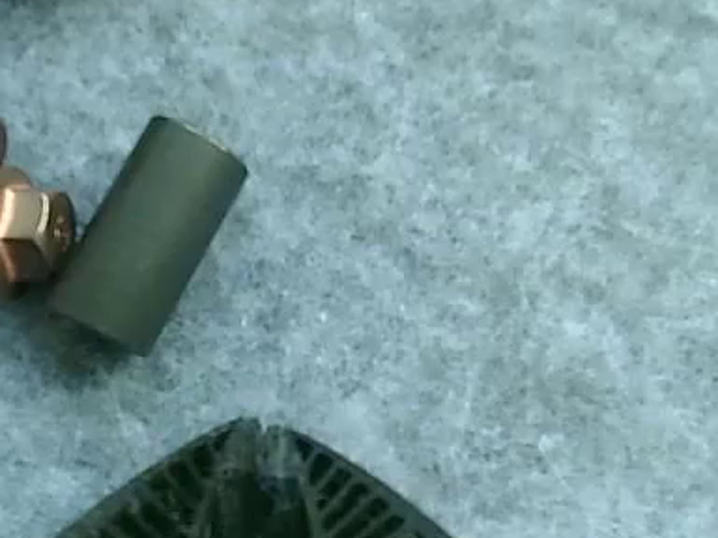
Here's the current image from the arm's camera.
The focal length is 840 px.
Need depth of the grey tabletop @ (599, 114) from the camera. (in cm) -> 14.7 cm
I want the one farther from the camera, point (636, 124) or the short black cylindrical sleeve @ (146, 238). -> Point (636, 124)
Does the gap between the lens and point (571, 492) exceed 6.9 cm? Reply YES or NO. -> YES
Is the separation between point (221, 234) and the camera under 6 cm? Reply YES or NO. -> NO
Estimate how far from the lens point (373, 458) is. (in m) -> 0.135 m
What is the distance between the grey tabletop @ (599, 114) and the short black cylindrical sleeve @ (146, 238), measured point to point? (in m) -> 0.079 m
